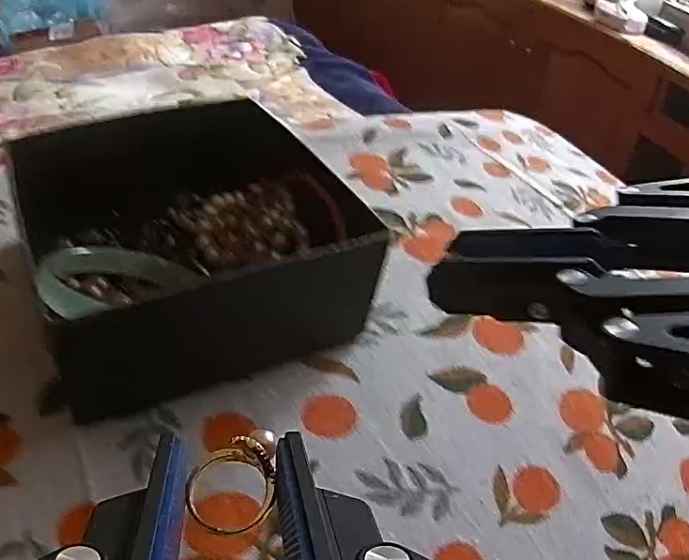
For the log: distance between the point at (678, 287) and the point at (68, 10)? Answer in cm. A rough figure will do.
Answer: 197
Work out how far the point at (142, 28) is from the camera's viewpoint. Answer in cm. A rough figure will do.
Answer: 187
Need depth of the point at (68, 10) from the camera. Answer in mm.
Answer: 1594
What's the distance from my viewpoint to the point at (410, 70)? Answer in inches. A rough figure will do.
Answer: 70
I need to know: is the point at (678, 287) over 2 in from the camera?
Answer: yes
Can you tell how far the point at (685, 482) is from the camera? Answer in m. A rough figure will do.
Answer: 0.22
